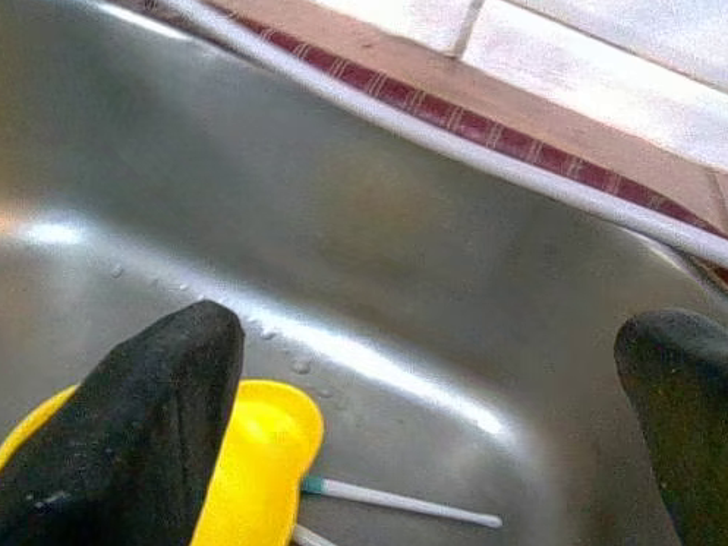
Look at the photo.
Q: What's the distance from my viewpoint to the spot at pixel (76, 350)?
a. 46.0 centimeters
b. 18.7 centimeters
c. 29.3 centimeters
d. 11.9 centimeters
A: c. 29.3 centimeters
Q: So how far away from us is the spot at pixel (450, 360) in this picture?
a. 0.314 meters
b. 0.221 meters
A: a. 0.314 meters
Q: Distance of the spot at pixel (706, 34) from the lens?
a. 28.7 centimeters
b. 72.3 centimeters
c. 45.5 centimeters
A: a. 28.7 centimeters
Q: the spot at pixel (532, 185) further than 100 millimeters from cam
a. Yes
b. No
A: a. Yes
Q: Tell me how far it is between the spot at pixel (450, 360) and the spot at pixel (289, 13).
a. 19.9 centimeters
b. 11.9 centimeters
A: a. 19.9 centimeters
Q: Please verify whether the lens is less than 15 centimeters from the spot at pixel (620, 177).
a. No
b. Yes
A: a. No
